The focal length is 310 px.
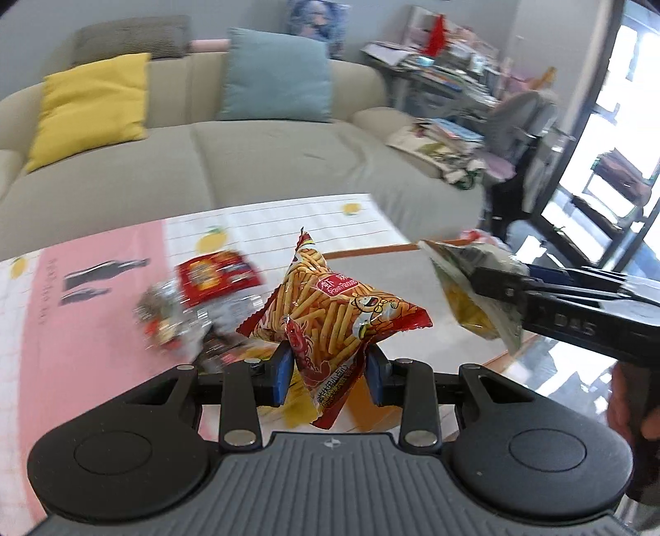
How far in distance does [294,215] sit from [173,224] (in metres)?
0.25

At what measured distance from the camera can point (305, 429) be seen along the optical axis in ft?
1.08

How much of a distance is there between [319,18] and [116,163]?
1.08 m

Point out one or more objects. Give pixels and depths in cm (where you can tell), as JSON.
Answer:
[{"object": "red snack packet", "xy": [219, 274], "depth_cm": 42.5}, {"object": "crinkled clear packet", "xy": [173, 319]}]

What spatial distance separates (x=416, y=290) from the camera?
0.50m

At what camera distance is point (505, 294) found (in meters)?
0.15

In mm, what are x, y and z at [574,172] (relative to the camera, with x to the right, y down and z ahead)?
(1713, -730, 1576)

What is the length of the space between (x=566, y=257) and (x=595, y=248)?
24.5cm

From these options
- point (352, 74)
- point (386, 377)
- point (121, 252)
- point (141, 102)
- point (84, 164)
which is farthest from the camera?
point (352, 74)

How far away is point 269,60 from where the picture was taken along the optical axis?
0.94 meters

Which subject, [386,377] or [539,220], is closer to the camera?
[386,377]

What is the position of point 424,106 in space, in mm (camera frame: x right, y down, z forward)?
(501, -920, 1429)

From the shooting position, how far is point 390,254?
0.43 m

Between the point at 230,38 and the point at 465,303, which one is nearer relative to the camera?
the point at 465,303

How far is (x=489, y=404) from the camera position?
0.07 m

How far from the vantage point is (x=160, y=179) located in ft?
2.08

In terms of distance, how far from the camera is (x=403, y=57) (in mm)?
1178

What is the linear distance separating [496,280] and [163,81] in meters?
1.25
